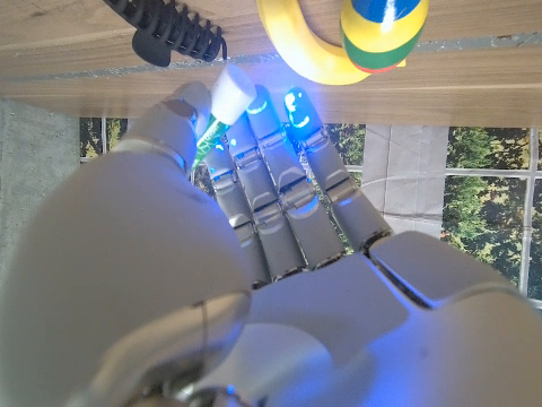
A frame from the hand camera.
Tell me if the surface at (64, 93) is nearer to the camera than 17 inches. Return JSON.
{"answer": false}
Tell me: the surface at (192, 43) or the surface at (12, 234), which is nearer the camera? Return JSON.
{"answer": "surface at (192, 43)"}
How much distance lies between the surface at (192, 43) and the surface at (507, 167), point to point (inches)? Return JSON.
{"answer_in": 20.8}
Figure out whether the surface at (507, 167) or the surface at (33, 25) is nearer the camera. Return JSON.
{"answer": "surface at (33, 25)"}
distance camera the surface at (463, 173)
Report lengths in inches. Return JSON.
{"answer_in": 17.7}
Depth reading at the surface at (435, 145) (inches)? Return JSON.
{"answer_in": 18.5}
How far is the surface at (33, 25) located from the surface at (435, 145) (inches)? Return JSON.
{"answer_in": 24.8}
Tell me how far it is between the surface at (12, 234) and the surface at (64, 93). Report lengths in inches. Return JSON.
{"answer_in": 17.6}
